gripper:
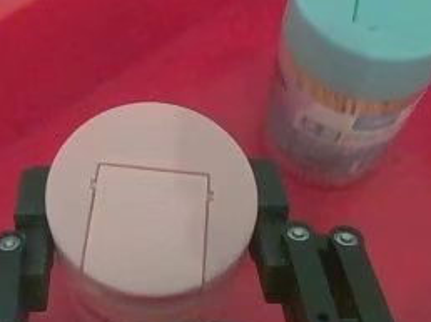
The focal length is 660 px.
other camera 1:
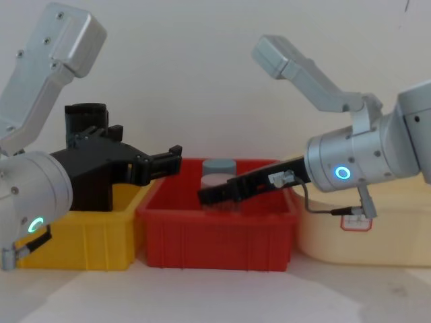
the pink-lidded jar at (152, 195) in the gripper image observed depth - 15.3 cm
